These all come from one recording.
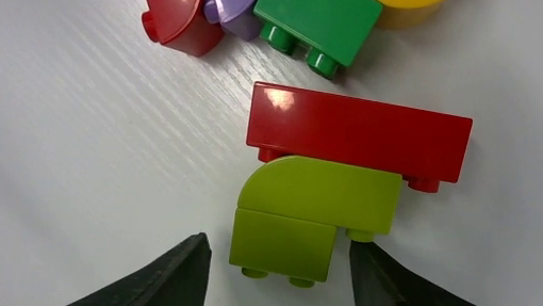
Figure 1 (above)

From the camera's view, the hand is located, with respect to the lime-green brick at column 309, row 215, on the left.
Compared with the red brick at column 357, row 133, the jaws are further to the left in the image.
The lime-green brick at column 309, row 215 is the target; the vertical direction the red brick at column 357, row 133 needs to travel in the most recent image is down.
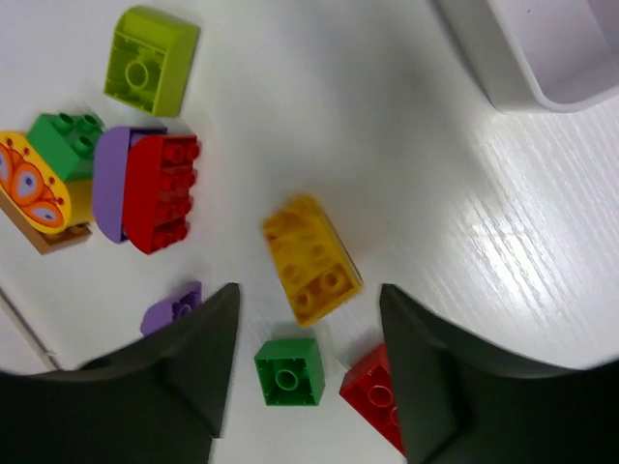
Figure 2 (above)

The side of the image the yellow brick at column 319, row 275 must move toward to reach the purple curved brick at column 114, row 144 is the left.
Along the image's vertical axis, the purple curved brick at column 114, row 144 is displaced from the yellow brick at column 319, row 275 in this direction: up.
